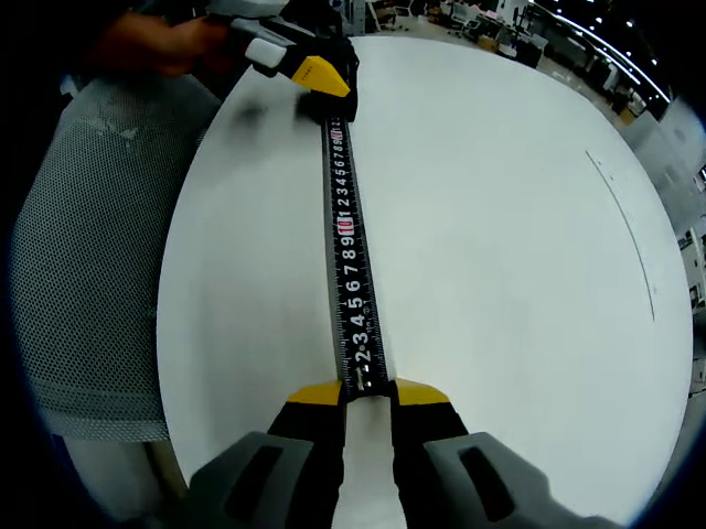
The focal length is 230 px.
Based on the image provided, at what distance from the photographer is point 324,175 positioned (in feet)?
0.568

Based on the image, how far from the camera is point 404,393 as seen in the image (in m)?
0.091

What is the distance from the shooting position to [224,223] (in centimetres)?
16.7

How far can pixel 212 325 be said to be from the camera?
0.140m

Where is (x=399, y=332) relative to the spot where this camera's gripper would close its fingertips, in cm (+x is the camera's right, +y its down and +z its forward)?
(2.0, -2.5, 1.4)

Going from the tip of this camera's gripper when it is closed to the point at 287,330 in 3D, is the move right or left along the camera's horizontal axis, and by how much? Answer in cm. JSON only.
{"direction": "left", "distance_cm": 5.1}

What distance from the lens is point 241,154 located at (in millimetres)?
195

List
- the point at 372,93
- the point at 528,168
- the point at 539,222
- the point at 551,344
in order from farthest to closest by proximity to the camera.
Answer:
the point at 372,93, the point at 528,168, the point at 539,222, the point at 551,344

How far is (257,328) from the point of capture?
0.459 feet

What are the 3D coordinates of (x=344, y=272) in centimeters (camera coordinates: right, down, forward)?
(-1.0, 0.1, 13.5)

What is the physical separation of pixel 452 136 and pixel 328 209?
158 millimetres

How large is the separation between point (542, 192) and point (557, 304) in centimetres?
11.8

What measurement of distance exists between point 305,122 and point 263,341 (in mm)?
214

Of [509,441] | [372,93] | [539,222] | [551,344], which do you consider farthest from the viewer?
[372,93]

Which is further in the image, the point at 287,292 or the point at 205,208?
the point at 205,208

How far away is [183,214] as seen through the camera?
0.568 ft

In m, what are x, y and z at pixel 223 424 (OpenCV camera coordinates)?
(-0.096, 0.107, 0.116)

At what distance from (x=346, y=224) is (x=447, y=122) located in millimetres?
179

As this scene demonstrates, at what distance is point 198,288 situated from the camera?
0.149m

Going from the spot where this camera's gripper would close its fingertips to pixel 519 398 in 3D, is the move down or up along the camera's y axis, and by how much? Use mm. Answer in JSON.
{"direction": "down", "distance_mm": 28}

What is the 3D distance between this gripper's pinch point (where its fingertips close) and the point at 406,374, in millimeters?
24

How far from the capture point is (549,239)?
160mm

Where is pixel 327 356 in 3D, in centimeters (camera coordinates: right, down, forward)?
(-2.1, 5.2, 13.4)

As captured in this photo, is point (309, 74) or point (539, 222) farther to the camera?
point (539, 222)

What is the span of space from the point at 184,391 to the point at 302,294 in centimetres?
12.5

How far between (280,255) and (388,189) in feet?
0.313

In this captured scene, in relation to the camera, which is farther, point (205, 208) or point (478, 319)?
point (205, 208)
